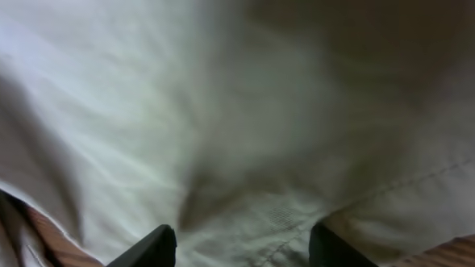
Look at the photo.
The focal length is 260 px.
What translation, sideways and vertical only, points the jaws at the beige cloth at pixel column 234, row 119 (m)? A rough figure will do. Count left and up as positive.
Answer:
(0.00, 0.04)
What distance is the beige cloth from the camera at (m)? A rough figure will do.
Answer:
0.09
